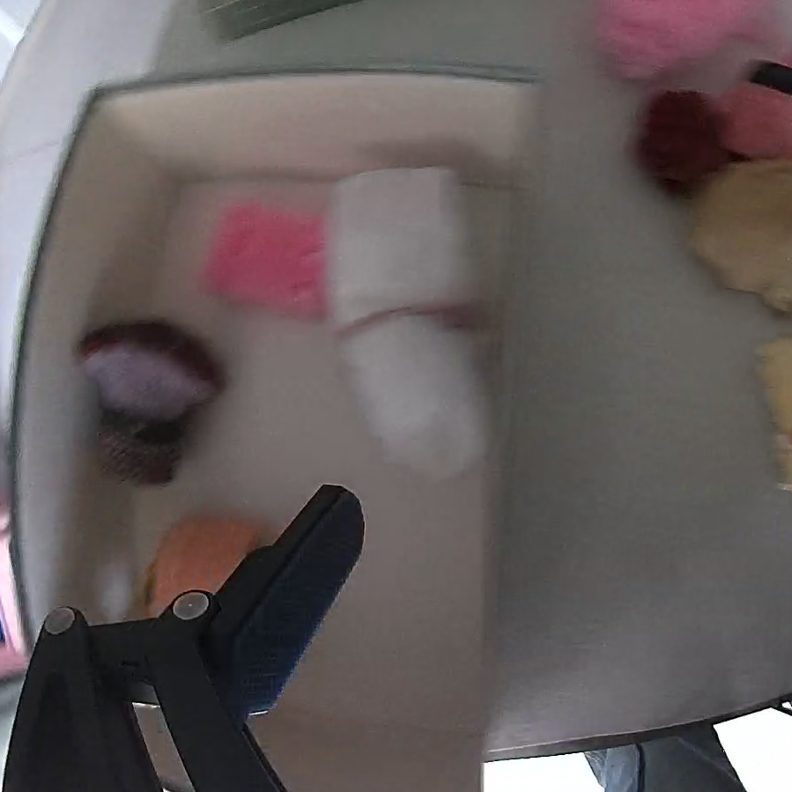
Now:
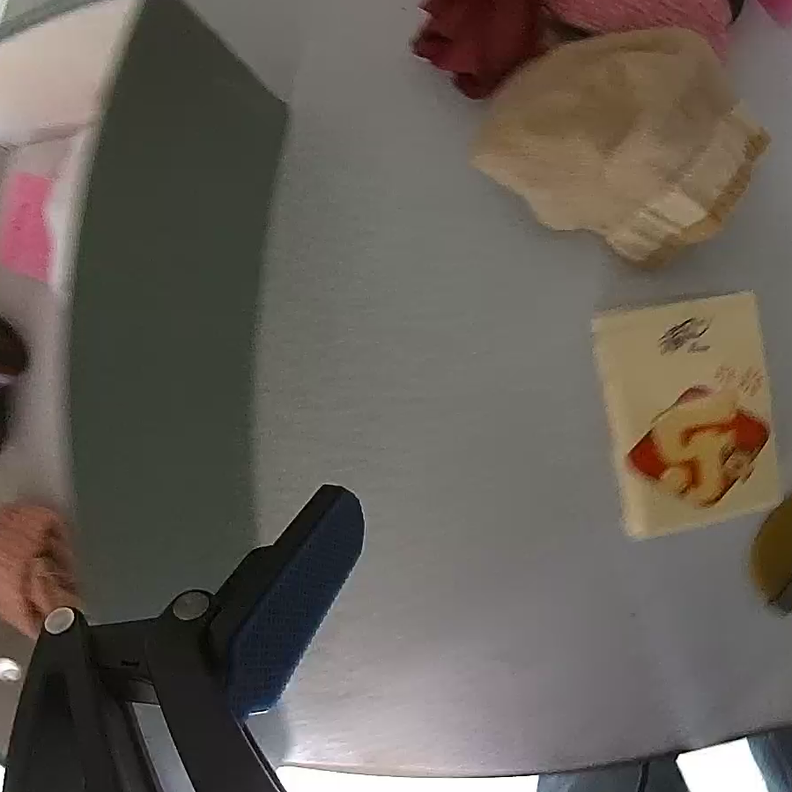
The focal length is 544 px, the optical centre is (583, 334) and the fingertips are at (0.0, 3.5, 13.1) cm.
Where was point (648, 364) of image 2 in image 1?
out of view
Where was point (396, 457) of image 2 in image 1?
[631, 446]
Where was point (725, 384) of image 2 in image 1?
out of view
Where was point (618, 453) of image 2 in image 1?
[782, 435]
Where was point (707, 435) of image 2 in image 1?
out of view
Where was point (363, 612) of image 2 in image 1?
[594, 577]
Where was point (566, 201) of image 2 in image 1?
[747, 271]
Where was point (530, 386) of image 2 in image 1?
[721, 392]
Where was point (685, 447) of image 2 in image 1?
out of view
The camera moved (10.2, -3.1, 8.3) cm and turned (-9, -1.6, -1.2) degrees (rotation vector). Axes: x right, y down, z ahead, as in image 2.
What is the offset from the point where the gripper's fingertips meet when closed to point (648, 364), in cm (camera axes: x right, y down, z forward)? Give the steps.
In image 1: out of view, so can't triangulate
Estimated depth ≈ 19.2 cm
Right of the camera = (x − centre x) × depth ÷ focal length = (648 − 583) × 19.2 ÷ 544 = 2.3 cm
Down from the camera = (y − centre y) × depth ÷ focal length = (364 − 334) × 19.2 ÷ 544 = 1.1 cm
Offset = (right, down, depth) − fingertips = (2.3, 1.1, 19.2) − (0.0, 3.5, 13.1) = (2.3, -2.4, 6.1) cm
Would closing now pinch that exact spot? no
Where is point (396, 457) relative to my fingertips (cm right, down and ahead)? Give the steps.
In image 1: (631, 446)
Lens distortion: small
Corrected for the turn = (631, 446) rotated by (9, 1.6, 1.2) degrees = (644, 360)
Disparity in x = 644 − 396 = 248 px
Pixels from centre = 644 − 583 = 61 px
Depth = (focal length × move right − pixels from centre × move ahead) ÷ disparity = (544 × 10.2 − 61 × 8.3) ÷ 248 = (5548.8 − 506.3) ÷ 248 = 5042.5 ÷ 248 = 20.3 cm
Right of the camera ≈ -7.4 cm
Down from the camera ≈ 4.9 cm
Offset = (right, down, depth) − fingertips = (-7.4, 4.9, 20.3) − (0.0, 3.5, 13.1) = (-7.4, 1.4, 7.2) cm
Would closing now pinch that exact spot? no
